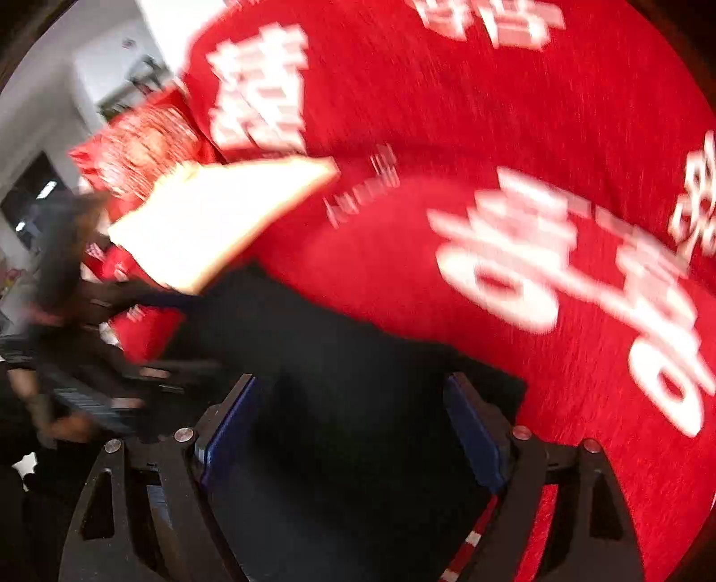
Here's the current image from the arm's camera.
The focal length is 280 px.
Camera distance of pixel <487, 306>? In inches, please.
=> 8.5 in.
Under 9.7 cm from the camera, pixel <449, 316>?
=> No.
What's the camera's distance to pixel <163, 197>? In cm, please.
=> 57.2 cm.
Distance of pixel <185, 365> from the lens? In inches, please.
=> 5.9 in.
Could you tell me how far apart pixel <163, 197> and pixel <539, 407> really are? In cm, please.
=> 84.2 cm.
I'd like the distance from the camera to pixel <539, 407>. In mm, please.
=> 150 mm.
